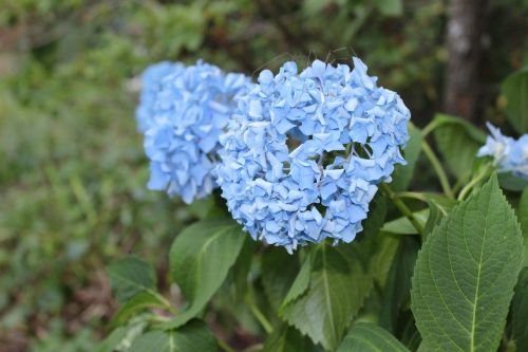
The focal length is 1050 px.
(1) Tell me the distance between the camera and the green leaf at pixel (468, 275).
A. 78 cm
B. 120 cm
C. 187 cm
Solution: A
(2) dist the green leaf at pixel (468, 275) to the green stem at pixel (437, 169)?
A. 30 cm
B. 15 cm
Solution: A
